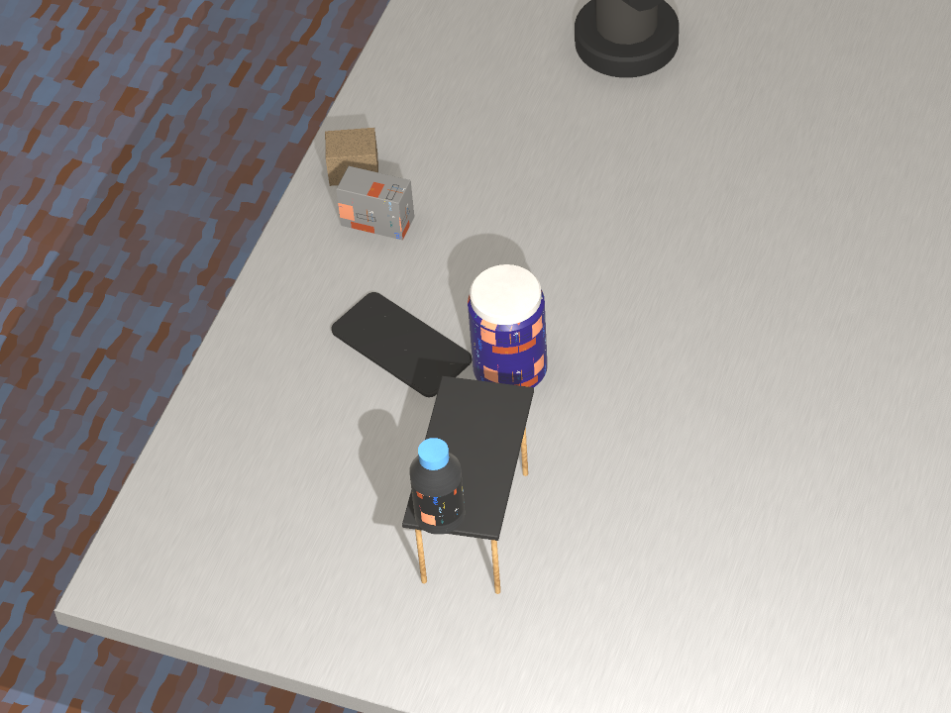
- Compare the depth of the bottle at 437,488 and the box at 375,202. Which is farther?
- The box
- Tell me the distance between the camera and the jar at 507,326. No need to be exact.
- 9 ft
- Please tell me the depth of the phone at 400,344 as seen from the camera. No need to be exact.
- 9 ft
